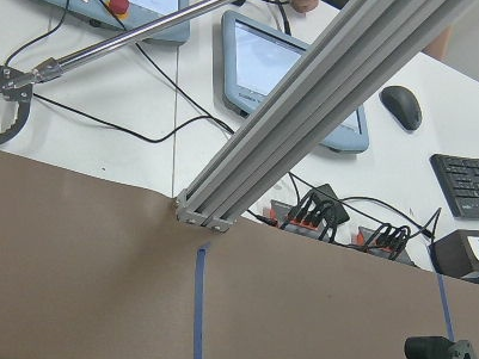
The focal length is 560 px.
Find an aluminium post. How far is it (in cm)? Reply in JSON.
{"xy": [325, 91], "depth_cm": 45.8}
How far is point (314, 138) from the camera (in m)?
0.512
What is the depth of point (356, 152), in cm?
100.9
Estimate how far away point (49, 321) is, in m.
0.513
